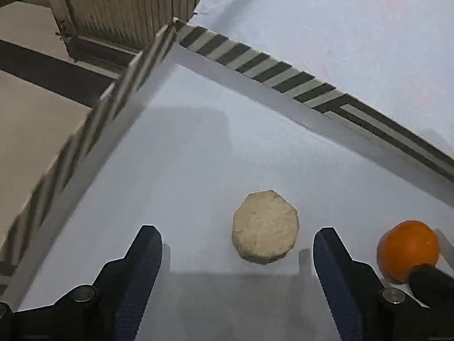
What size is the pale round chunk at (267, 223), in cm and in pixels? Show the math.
Actual span ≈ 3.1 cm
Opposite edges: (241, 256), (286, 201)
Apparent span = √((286 - 241)² + (256 - 201)²) = 71 px
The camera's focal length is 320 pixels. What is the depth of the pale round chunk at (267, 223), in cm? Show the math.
Depth = focal length × actual span / apparent span = 320 × 3.1 / 71 = 14.0 cm
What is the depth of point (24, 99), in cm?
101.0
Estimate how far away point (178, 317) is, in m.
0.130
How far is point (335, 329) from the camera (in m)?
0.135
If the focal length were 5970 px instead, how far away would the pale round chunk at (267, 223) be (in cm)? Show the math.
Depth = focal length × actual span / apparent span = 5970 × 3.1 / 71 = 260.7 cm
